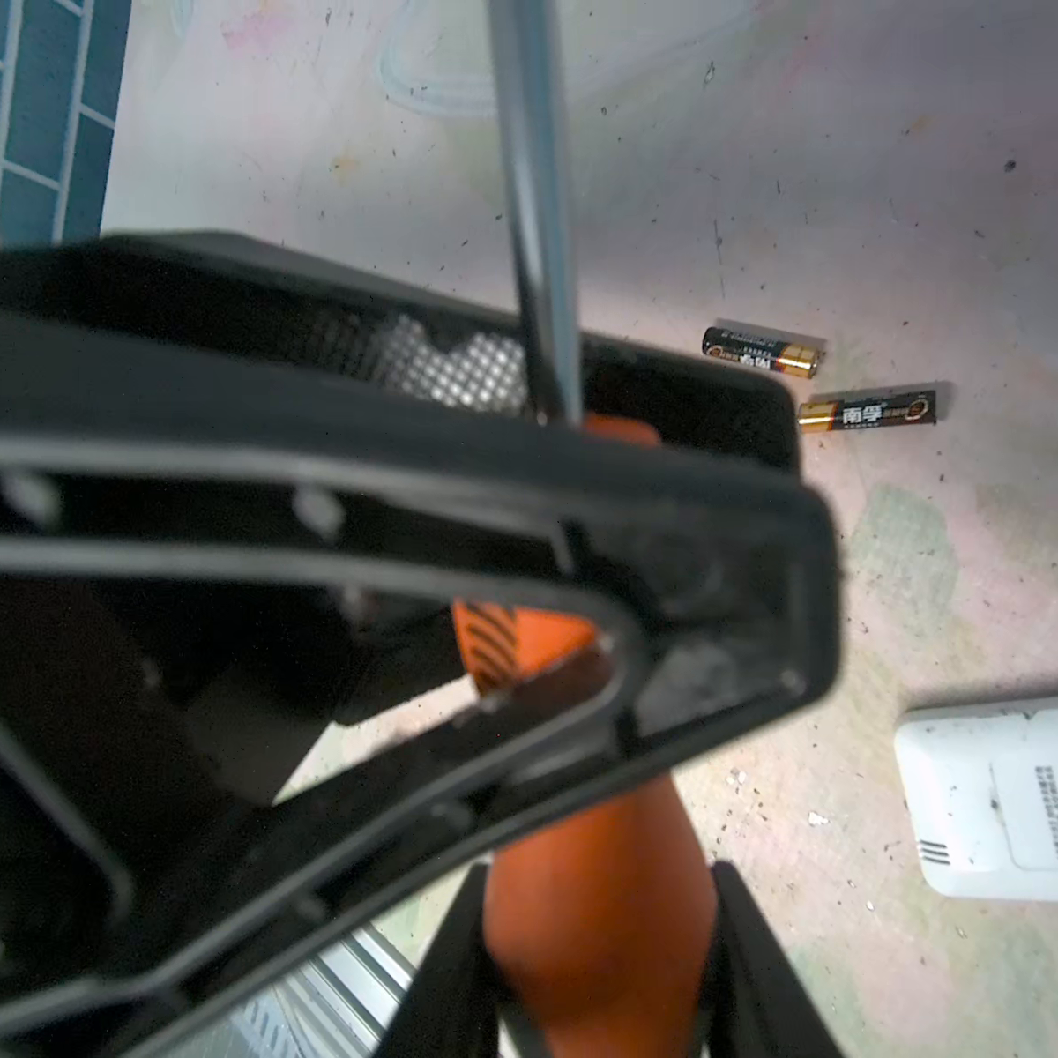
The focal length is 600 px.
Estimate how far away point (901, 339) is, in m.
0.208
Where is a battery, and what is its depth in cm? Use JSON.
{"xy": [753, 350], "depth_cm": 22.3}
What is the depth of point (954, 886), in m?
0.190
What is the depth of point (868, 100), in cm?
21.2
